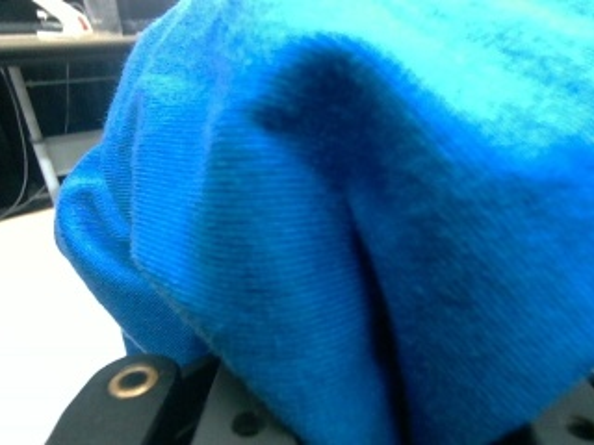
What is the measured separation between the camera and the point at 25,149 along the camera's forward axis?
4.838ft

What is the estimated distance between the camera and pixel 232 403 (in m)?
0.066

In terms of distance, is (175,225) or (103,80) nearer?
(175,225)

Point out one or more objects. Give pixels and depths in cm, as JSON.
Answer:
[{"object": "blue cloth", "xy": [409, 212], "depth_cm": 5.2}]

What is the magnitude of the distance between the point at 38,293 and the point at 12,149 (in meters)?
1.454

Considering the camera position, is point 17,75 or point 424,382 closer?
point 424,382

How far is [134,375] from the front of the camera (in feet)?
0.242

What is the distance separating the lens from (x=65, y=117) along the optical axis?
1.488 m

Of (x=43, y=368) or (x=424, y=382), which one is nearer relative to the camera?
(x=424, y=382)

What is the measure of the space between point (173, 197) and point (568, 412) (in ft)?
0.229

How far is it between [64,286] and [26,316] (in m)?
0.036

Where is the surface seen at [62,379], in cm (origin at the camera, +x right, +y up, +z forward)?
(-15.1, -10.1, 26.7)

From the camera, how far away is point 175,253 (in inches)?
2.52

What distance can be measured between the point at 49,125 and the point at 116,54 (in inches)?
21.32

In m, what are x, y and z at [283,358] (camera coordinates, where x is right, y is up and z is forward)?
(-0.002, -0.020, 0.060)

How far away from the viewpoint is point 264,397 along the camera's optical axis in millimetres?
64

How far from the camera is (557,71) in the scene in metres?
0.050

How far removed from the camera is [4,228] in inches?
16.96
